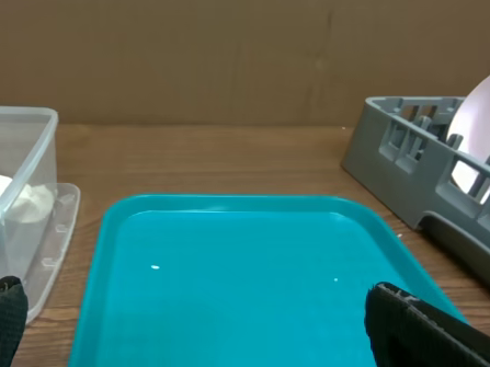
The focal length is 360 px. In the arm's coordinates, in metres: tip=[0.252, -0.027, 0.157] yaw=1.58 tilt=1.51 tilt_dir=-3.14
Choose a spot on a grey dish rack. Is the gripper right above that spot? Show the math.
Grey dish rack: pixel (402, 158)
Where the gripper would land: below the image
Gap right in the image ≈ 0.258 m
Gap up in the image ≈ 0.317 m
Image right, in the arm's axes = (cos(yaw), sin(yaw)) = (cos(1.58), sin(1.58)) = (-0.009, 1.000)
Image up, in the arm's axes = (-sin(yaw), cos(yaw)) = (-1.000, -0.009)
Move = gap right × image right + gap up × image up = 0.258 × (-0.009, 1.000) + 0.317 × (-1.000, -0.009) = (-0.319, 0.255) m
Goal = tip + move = (0.252, -0.027) + (-0.319, 0.255) = (-0.067, 0.228) m
Distance to move = √((-0.319)² + 0.255²) = 0.408 m
Lined up (within 0.02 m)? 0.408 ≥ 0.02, so no
